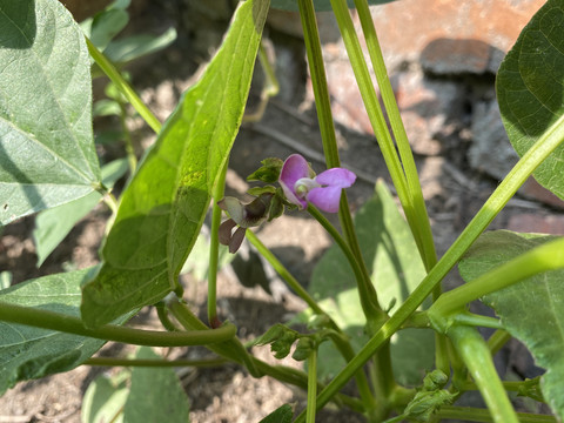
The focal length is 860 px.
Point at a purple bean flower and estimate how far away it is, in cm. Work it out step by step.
Position in the image: (313, 185)
Endpoints: (280, 176), (349, 186)
Apparent size = sqrt((349 - 280)**2 + (186 - 176)**2) = 70 px
Physical size ~ 1.7 cm
Distance from the camera = focal length * physical size / apparent size = 860 * 1.7 / 70 = 20.9 cm
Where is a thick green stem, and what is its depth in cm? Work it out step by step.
Position in the image: (244, 357)
Endpoints: (167, 303), (362, 411)
Apparent size = sqrt((362 - 167)**2 + (411 - 303)**2) = 223 px
Physical size ~ 6.2 cm
Distance from the camera = focal length * physical size / apparent size = 860 * 6.2 / 223 = 23.9 cm
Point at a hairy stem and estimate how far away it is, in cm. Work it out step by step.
Position in the image: (123, 86)
Endpoints: (85, 37), (159, 131)
Apparent size = sqrt((159 - 85)**2 + (131 - 37)**2) = 120 px
Physical size ~ 3.3 cm
Distance from the camera = focal length * physical size / apparent size = 860 * 3.3 / 120 = 23.6 cm
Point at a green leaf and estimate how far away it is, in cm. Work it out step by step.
Position in the image: (387, 280)
Endpoints: (377, 183), (401, 381)
Apparent size = sqrt((401 - 377)**2 + (381 - 183)**2) = 199 px
Physical size ~ 7.3 cm
Distance from the camera = focal length * physical size / apparent size = 860 * 7.3 / 199 = 31.5 cm
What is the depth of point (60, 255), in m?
0.423
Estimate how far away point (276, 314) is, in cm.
38.1
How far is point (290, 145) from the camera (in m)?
0.432
